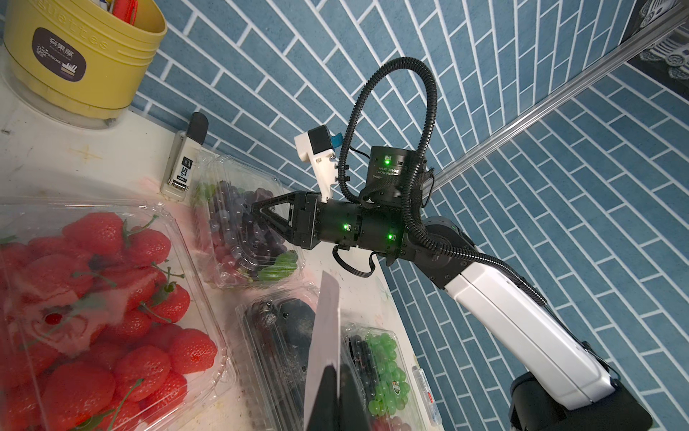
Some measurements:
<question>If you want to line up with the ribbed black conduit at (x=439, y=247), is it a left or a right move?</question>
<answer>Right, judging by the image.</answer>
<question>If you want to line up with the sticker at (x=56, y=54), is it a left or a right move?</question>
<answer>Left, judging by the image.</answer>
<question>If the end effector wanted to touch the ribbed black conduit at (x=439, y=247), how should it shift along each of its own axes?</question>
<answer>Go 4.1 inches right, 1.4 inches down and 5.8 inches forward.</answer>
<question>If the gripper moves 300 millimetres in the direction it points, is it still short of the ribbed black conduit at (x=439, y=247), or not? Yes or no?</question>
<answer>no</answer>
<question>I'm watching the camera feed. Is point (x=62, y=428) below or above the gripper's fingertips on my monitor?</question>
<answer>In the shot, point (x=62, y=428) is below the gripper's fingertips.</answer>
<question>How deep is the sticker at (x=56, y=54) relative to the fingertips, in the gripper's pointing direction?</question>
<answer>Approximately 8.7 inches.</answer>
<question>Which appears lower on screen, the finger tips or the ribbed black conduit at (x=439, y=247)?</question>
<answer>The finger tips are lower in the picture.</answer>
